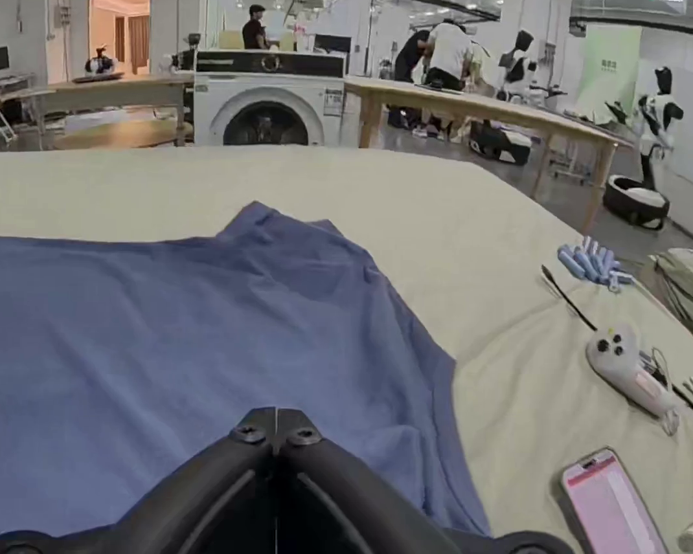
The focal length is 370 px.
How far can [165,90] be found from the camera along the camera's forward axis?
1250mm

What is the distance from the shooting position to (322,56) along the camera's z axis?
1228 millimetres

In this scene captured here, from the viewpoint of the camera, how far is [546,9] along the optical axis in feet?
15.21

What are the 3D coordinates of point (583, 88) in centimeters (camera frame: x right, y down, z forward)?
(332.7, -237.9, 393.9)

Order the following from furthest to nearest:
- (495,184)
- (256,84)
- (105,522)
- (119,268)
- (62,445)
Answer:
(256,84)
(495,184)
(119,268)
(62,445)
(105,522)

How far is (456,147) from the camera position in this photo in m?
4.45

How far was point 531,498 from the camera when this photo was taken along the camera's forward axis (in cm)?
22.6

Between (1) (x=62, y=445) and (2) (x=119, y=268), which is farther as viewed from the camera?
(2) (x=119, y=268)

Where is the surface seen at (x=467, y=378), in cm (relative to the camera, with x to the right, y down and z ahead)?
(11.3, 9.3, 32.6)

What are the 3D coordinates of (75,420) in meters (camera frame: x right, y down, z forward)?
(-0.194, 0.113, 0.209)

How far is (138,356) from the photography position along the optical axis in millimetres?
278

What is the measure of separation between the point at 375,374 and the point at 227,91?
128.1 centimetres

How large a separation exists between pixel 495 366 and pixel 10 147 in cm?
481.1

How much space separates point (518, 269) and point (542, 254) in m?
0.11

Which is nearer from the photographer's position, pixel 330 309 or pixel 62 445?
pixel 62 445

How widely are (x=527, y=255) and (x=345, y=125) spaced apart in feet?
3.51

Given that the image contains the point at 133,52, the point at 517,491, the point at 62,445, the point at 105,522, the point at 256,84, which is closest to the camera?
the point at 105,522

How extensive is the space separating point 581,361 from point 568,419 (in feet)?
0.32

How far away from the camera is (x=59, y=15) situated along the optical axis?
3537mm

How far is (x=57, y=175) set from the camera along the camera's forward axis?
0.63m

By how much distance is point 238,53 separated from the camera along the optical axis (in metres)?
1.15

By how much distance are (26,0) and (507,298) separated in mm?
6872

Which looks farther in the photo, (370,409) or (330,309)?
(330,309)
